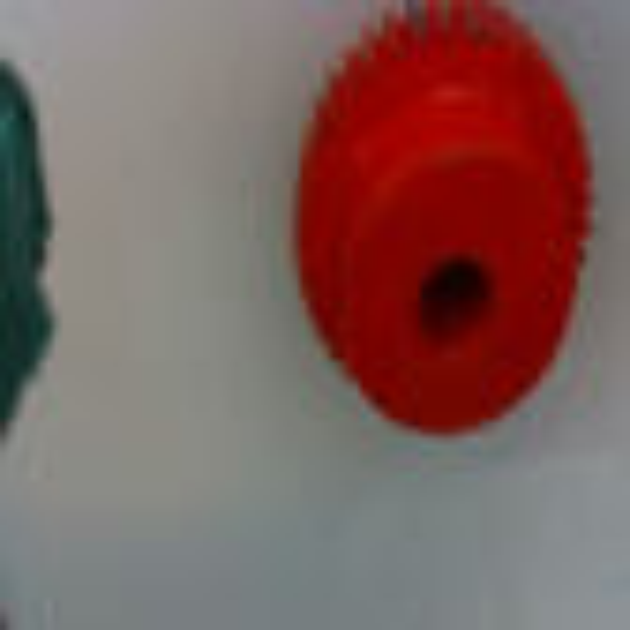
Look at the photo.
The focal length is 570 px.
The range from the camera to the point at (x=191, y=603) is 13.1 inches.
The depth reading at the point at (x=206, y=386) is 11.2 inches.
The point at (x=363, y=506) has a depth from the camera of 11.7 inches.
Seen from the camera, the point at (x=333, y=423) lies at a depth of 11.1 inches.
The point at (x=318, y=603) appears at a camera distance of 12.7 inches.
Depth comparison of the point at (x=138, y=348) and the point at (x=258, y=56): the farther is the point at (x=138, y=348).
